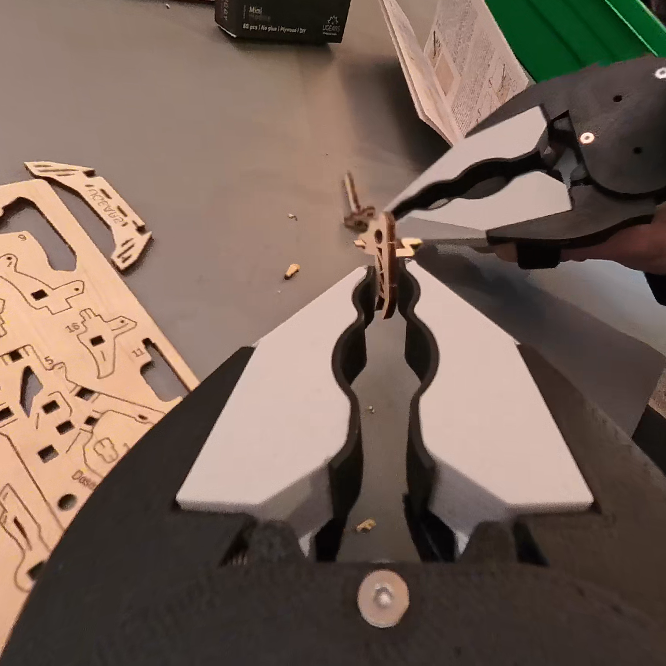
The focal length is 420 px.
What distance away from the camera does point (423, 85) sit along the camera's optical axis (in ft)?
0.897

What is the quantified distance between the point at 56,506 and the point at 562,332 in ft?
0.905

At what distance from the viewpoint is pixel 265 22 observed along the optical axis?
0.264 m

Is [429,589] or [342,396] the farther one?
[342,396]

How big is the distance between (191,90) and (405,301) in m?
0.199

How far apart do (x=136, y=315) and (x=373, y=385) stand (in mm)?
101

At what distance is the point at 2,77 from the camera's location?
0.640ft

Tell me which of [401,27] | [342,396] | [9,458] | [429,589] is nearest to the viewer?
[429,589]

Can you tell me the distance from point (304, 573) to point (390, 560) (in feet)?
0.416

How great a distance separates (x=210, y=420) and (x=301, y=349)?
0.025m

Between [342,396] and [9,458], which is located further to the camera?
[9,458]

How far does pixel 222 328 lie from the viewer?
0.181 meters

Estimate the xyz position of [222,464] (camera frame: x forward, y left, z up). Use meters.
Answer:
(0.073, 0.018, -0.022)

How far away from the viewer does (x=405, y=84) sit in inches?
13.23

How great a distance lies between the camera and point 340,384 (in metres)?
0.086

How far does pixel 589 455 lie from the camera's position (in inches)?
2.62

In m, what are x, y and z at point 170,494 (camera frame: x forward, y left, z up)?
(0.070, 0.024, -0.025)

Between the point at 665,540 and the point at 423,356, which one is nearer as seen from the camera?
the point at 665,540

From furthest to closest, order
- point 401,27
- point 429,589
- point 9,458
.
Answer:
point 401,27 → point 9,458 → point 429,589

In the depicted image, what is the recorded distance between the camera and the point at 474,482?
65 millimetres

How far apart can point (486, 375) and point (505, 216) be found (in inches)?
5.41

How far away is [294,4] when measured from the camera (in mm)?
266

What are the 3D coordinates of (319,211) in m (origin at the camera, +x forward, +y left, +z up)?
(0.232, 0.007, 0.068)
